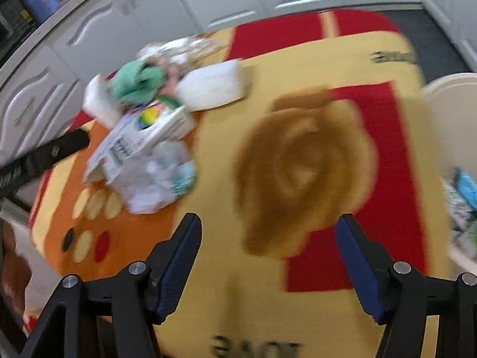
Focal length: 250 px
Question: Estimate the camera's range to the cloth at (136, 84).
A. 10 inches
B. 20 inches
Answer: A.

